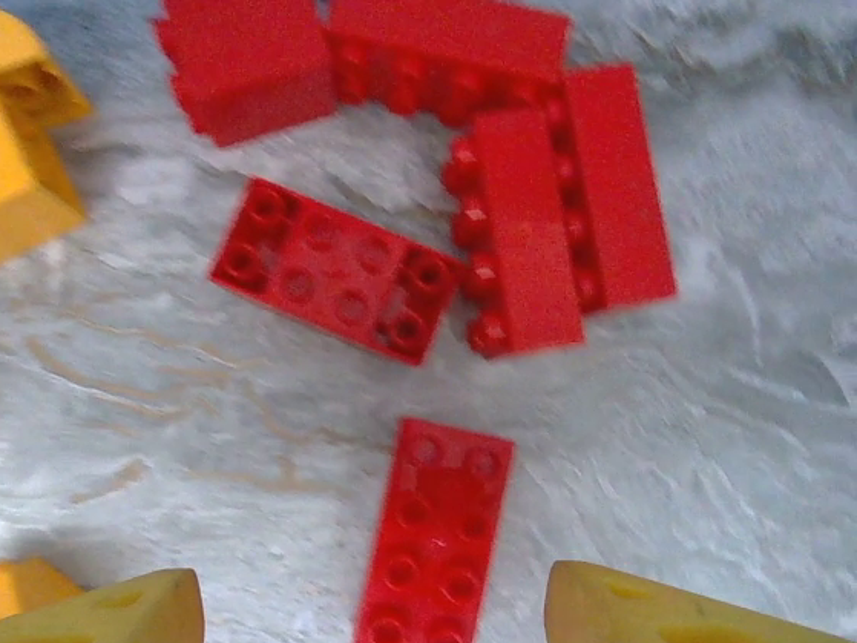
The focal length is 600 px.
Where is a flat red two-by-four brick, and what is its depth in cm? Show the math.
Location: (431, 540)
Edge pixels: (376, 533), (490, 557)
Size in pixels = sqrt((490 - 376)^2 + (557 - 533)^2) = 116 px
True size ≈ 3.2 cm
Depth = focal length * true size / size in pixels = 600 * 3.2 / 116 = 16.6 cm
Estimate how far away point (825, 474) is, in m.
0.18
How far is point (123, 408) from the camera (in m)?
0.18
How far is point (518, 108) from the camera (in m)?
0.17
